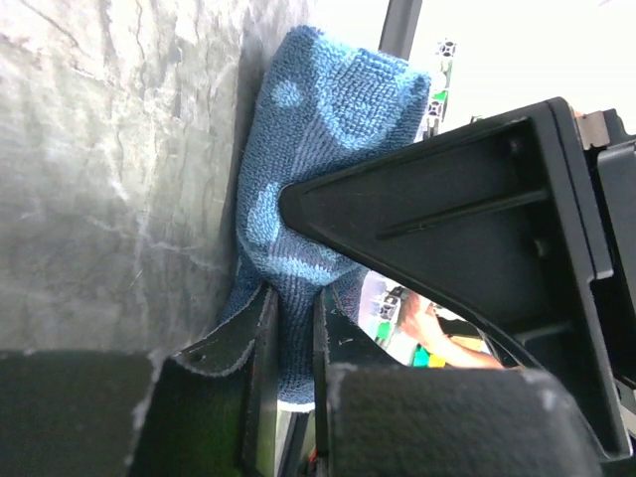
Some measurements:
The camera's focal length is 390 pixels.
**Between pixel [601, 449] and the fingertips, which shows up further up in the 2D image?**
the fingertips

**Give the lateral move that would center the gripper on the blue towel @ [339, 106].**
right by 12 millimetres

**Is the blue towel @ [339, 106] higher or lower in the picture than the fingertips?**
higher

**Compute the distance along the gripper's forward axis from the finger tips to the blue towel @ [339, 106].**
roughly 14 millimetres

